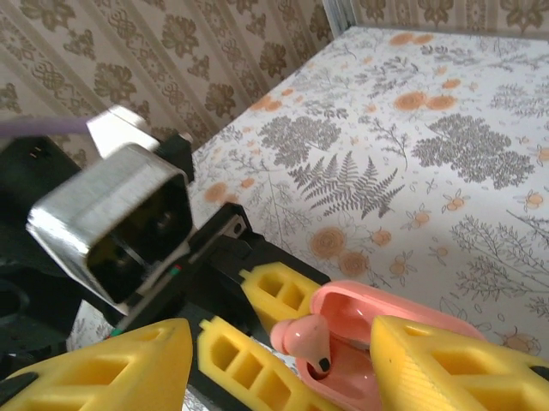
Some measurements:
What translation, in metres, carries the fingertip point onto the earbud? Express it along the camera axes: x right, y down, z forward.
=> (0.007, 0.009, 0.020)
